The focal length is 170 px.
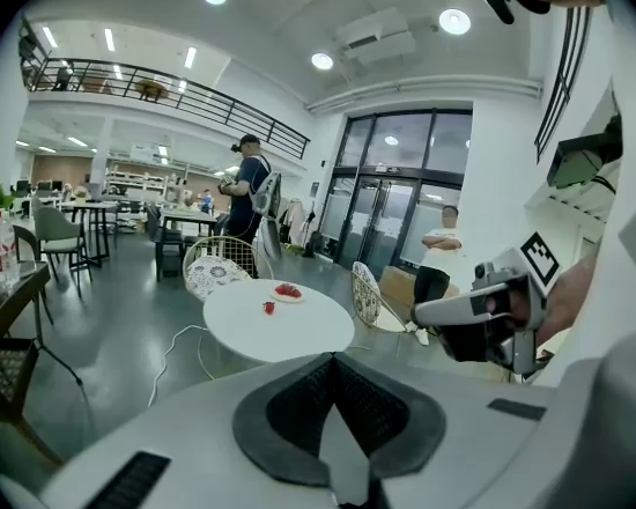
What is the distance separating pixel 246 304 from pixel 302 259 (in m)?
3.84

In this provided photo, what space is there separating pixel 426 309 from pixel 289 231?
4819 mm

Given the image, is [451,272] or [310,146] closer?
[451,272]

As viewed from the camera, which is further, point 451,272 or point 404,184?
point 404,184

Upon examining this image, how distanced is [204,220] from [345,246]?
3.40 m

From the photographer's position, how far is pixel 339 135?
4.58 meters

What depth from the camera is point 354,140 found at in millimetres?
4519

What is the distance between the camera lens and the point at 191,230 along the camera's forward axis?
349.9 cm

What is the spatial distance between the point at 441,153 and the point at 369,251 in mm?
2787

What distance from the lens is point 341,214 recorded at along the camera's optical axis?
4657 millimetres

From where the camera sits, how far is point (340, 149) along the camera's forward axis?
15.568 feet

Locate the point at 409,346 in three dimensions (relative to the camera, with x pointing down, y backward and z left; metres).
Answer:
(1.022, -1.644, -1.021)

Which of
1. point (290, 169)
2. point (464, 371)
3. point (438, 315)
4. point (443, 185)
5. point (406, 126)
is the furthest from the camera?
point (290, 169)

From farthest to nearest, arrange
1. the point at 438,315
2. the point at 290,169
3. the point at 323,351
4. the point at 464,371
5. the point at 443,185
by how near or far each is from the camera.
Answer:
the point at 290,169 → the point at 443,185 → the point at 464,371 → the point at 323,351 → the point at 438,315

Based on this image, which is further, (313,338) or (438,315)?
(313,338)

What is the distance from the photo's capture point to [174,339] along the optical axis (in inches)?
38.24

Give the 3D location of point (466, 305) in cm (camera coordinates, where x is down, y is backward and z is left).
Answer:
(5.0, -13.7, -15.0)

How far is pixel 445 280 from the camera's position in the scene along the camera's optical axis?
1.65 meters

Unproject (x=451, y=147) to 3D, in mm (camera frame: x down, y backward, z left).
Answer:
(-2350, -2844, -2790)

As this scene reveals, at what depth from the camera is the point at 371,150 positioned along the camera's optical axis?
4154 millimetres

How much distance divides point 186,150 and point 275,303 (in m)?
5.06

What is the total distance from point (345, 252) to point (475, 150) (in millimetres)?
3669

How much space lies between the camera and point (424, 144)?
3243mm
